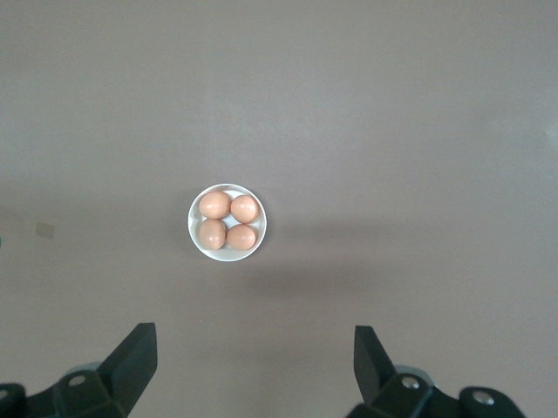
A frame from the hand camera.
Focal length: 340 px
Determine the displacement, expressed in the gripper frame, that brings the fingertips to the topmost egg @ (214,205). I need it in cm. 8.6 left, 2.8 up and 34.8 forward
